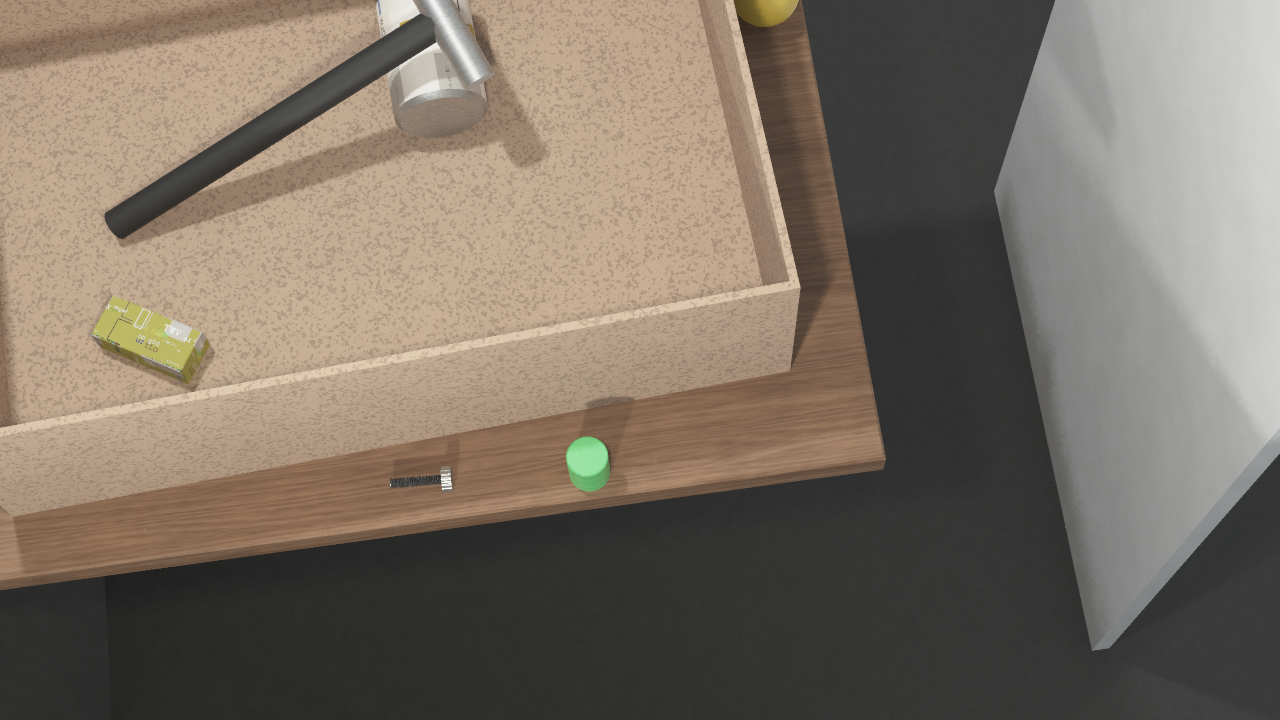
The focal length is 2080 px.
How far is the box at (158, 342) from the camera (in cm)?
160.3
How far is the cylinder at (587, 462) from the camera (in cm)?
154.1
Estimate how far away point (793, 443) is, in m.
1.577
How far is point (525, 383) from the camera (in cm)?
151.2
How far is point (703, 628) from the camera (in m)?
2.380
